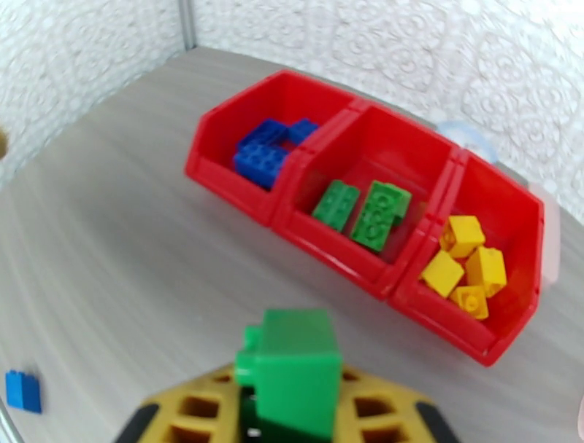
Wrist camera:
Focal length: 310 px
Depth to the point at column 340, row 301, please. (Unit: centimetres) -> It's 26.5 cm away.
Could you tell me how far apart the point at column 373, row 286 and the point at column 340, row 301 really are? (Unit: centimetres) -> The distance is about 4.1 cm.
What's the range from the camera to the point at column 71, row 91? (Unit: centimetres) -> Depth: 45.4 cm.
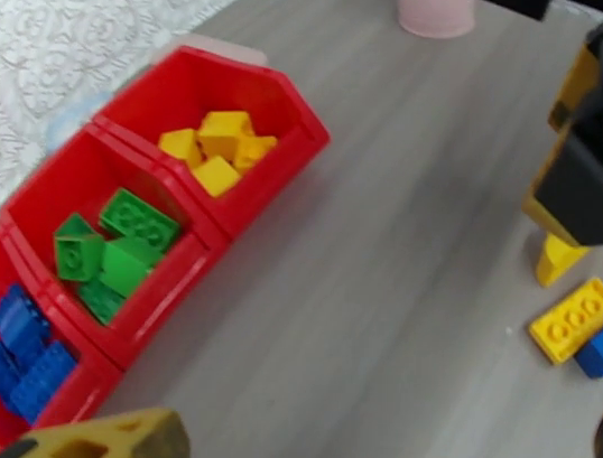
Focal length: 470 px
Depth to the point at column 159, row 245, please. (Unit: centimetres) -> It's 35.0 cm away.
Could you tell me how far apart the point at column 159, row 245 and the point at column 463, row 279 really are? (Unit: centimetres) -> The distance is about 22.7 cm.
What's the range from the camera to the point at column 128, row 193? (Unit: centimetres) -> Depth: 36.8 cm.
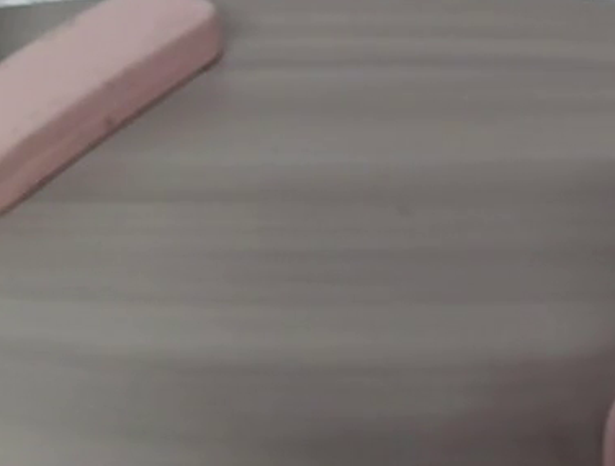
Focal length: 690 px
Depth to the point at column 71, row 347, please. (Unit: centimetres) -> It's 23.9 cm away.
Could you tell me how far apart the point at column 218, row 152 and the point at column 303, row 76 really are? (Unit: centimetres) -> The distance is about 6.8 cm.
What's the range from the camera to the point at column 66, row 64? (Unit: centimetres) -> Depth: 30.9 cm.
